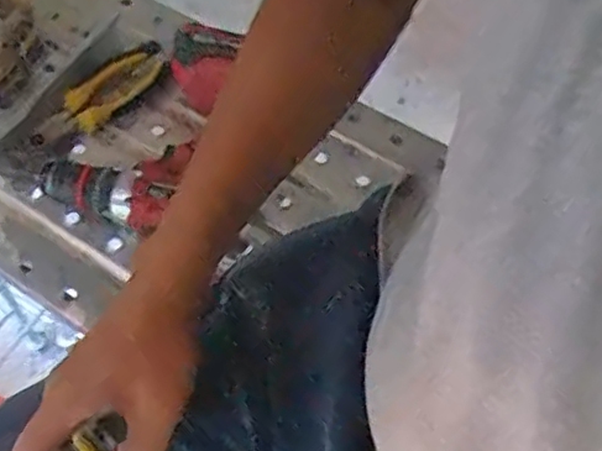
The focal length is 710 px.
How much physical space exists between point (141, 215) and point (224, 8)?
1.599ft

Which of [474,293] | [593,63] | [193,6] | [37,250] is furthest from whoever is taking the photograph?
[193,6]

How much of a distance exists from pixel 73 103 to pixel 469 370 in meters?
0.515

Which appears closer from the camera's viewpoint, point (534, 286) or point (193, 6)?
point (534, 286)

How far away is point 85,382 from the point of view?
1.273 feet

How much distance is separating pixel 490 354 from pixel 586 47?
12.7 cm

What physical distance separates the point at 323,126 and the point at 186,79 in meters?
0.274

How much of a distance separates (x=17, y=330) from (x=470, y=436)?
2603 mm

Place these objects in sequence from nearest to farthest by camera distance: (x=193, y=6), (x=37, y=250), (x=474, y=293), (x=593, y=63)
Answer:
(x=593, y=63), (x=474, y=293), (x=37, y=250), (x=193, y=6)

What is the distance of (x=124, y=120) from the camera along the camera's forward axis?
2.380 feet

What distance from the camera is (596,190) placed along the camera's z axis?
9.58 inches

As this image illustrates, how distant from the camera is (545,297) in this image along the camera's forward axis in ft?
0.900

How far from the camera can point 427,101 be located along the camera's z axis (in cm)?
48.5

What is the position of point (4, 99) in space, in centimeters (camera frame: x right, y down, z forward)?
(-31.4, -13.5, 72.7)

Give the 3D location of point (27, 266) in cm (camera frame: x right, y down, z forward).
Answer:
(-25.3, 3.7, 63.3)

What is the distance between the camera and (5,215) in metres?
0.650

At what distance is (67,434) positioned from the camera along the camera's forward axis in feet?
1.250

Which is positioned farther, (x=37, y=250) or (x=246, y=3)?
(x=246, y=3)

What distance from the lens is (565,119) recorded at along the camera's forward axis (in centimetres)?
25.4

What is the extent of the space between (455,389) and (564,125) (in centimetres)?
13.3

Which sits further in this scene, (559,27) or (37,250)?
(37,250)

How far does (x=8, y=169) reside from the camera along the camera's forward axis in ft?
2.137

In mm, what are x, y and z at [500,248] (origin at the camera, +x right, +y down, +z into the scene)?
(76, 10, 294)
